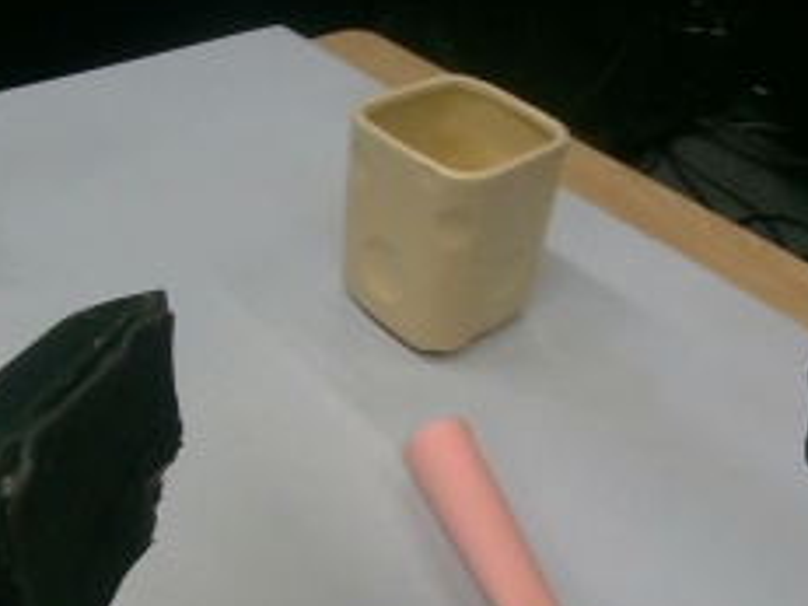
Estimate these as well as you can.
Before I go further, how long is the cup? 5.4 in
Ignore everything else; how wide is the cup? 3.8 in
How far is the cup seen at (449, 208) located from the brush seen at (498, 569)? 5.6 in
Tell me the distance between the camera and the cup. 12.5 in
Find the depth of the brush. 10.8 in
